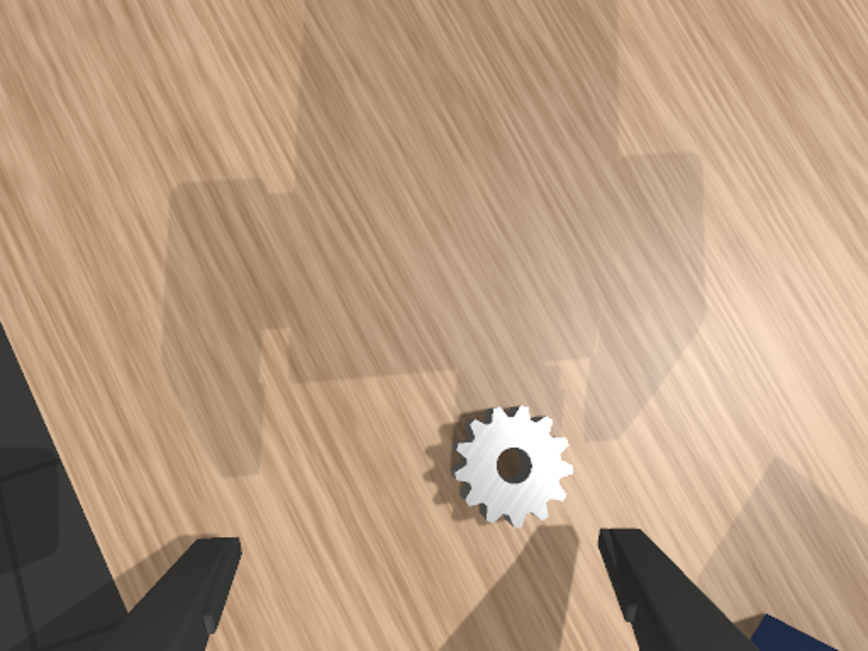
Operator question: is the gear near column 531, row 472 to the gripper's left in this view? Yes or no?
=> no
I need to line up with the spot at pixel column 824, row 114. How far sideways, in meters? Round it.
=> 0.12m right
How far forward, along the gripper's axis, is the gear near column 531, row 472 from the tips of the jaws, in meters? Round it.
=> 0.01m
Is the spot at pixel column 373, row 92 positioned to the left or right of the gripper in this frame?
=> left
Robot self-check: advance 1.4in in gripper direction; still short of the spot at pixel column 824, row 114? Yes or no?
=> yes
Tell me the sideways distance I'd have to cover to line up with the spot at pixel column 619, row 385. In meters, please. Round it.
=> 0.05m right
